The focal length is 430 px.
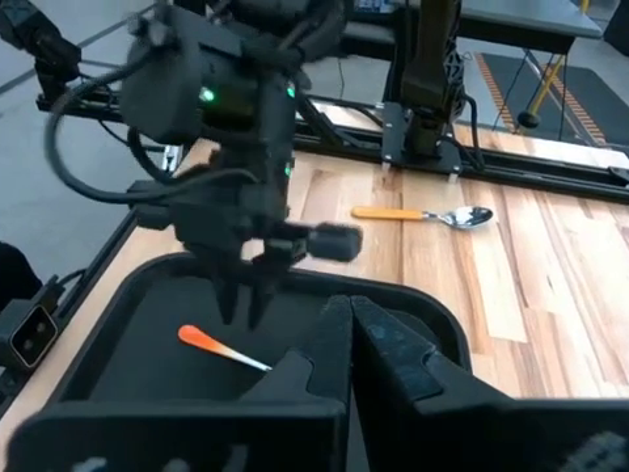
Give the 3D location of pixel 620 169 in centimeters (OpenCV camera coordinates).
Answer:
(51.7, -11.2, 71.2)

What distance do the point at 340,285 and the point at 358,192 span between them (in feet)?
0.67

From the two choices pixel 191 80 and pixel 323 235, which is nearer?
pixel 191 80

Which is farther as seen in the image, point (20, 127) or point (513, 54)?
point (513, 54)

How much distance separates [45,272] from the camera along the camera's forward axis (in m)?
1.50

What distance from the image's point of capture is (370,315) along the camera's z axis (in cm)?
9.2

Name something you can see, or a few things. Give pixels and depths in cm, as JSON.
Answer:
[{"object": "spoon", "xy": [423, 214], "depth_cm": 59.0}, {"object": "orange handle", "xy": [209, 344], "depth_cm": 40.9}]

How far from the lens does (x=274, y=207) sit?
306mm

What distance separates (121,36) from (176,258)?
138.27 inches

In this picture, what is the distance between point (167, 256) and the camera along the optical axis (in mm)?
465

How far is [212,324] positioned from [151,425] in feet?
1.35

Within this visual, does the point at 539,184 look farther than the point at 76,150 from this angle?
No

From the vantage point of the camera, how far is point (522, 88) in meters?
3.16

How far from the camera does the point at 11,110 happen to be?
2284 millimetres

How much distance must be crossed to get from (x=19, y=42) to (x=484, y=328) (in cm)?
75.5

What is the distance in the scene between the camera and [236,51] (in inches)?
10.42

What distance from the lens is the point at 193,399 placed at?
1.213 ft

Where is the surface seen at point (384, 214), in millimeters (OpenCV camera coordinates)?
(96, -29, 582)
